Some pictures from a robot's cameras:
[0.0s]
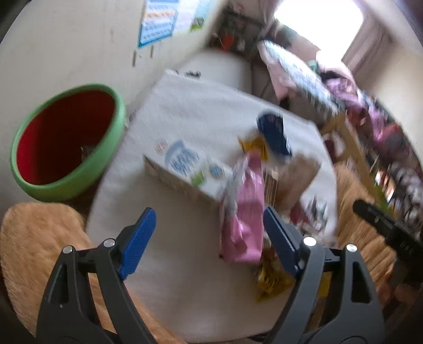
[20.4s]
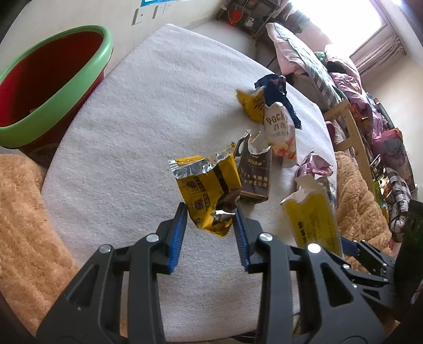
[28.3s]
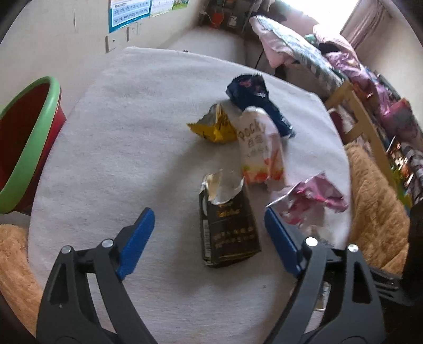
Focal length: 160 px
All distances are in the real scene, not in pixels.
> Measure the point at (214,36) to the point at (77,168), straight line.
212.3cm
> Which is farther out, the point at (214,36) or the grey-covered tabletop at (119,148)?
The point at (214,36)
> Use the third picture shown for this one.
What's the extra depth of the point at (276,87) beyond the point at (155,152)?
14.0cm
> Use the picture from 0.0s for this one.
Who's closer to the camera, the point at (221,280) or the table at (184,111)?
The point at (221,280)
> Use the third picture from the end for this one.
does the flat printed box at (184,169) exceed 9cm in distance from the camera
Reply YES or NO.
YES
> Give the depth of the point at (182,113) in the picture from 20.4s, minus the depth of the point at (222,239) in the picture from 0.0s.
3.4cm
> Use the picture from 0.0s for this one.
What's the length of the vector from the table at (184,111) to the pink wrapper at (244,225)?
24.1cm
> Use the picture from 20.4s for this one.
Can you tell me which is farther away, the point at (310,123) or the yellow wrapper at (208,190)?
The point at (310,123)
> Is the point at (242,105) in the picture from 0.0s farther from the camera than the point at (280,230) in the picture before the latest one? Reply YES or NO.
YES
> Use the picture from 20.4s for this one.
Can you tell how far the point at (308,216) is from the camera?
13.0cm
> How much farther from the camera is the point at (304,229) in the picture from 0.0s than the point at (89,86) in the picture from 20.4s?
6.8cm
